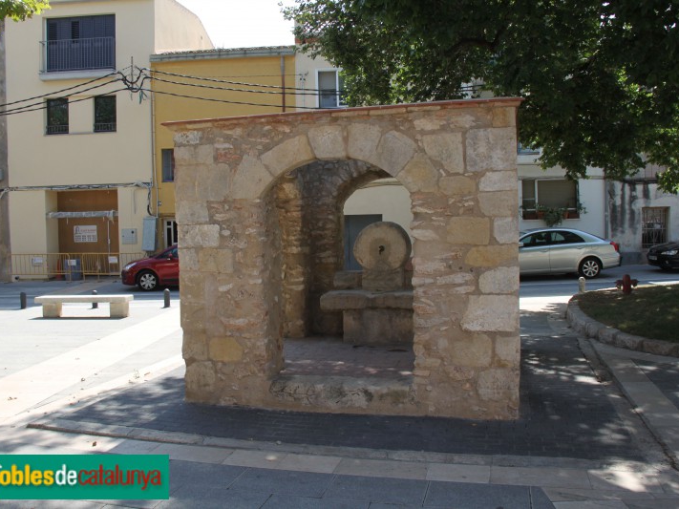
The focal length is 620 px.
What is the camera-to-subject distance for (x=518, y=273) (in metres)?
5.53

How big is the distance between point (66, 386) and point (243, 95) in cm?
1576

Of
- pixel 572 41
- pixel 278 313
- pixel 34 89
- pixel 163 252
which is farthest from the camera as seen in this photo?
pixel 34 89

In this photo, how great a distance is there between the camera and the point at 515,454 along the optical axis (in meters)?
4.92

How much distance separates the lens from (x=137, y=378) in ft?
25.1

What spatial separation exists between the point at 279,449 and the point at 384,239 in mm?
4762

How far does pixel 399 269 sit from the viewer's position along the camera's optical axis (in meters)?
9.48

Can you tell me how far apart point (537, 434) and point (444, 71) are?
677cm

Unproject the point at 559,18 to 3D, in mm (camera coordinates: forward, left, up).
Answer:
(8220, -2892, 3107)

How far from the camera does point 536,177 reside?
71.9 feet

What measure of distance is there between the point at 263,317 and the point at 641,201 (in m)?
19.6

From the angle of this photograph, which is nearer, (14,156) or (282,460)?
(282,460)

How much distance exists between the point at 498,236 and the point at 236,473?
2968 mm

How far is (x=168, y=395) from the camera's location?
6738 mm

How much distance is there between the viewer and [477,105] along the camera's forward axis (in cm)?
549

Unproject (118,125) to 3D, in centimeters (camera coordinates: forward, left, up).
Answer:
(2182, 785, 459)

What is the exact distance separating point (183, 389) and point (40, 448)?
1907 millimetres

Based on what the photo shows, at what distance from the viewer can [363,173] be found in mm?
10169

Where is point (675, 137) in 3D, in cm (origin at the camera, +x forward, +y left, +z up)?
(1089, -583, 204)

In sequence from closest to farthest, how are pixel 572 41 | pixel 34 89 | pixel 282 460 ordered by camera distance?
pixel 282 460, pixel 572 41, pixel 34 89

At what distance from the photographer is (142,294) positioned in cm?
1742

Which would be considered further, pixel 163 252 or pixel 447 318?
pixel 163 252

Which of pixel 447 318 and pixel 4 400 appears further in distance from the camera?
pixel 4 400
